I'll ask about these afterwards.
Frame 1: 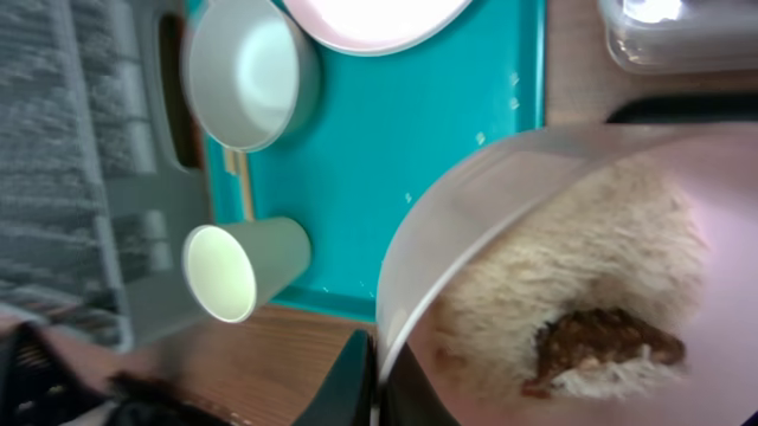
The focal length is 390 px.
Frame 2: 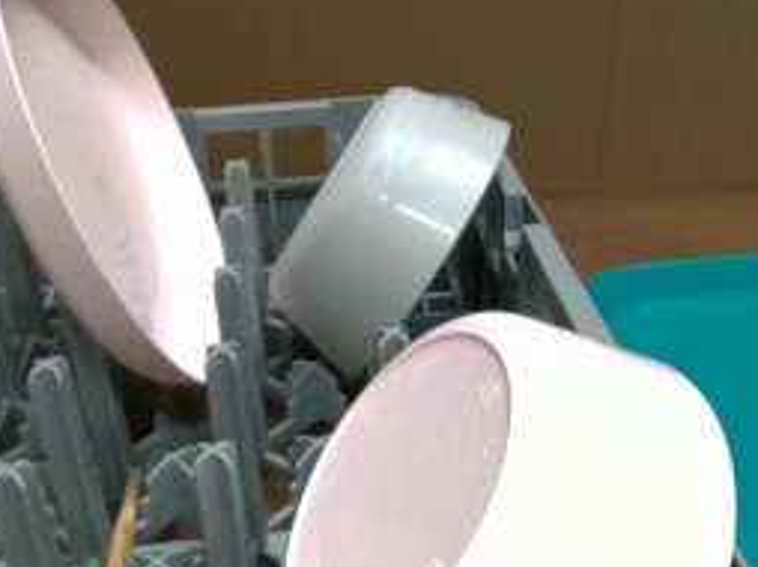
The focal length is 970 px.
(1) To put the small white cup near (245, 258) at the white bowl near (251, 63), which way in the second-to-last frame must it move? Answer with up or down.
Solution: Up
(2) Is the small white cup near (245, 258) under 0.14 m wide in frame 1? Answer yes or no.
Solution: Yes
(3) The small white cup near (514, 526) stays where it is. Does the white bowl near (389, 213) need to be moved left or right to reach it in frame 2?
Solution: Right
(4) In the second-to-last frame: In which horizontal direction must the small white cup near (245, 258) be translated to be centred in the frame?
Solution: Right
